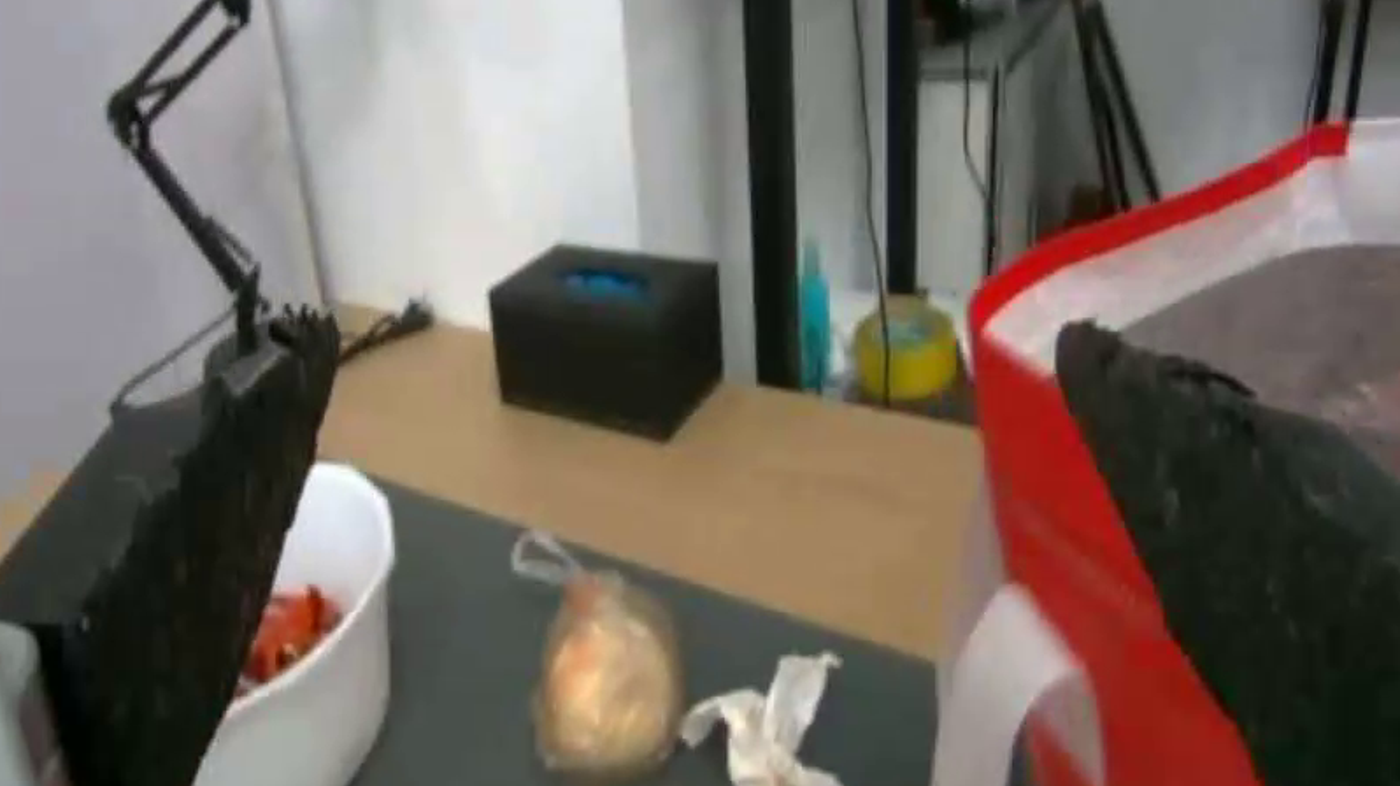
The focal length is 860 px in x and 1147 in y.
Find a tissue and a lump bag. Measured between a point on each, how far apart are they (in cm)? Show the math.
Tissue: at (795, 771), depth ≈ 45.1 cm
Lump bag: at (600, 671), depth ≈ 48.9 cm
Gap across the image ≈ 10.8 cm
Depth gap = 48.9 − 45.1 = 3.8 cm
Total distance = √(gap across the image² + depth gap²) = √(10.8² + 3.8²) = 11.4 cm
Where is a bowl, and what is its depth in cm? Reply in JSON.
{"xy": [321, 664], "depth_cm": 46.1}
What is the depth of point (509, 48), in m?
0.93
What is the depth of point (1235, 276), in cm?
24.1
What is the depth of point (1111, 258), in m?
0.23
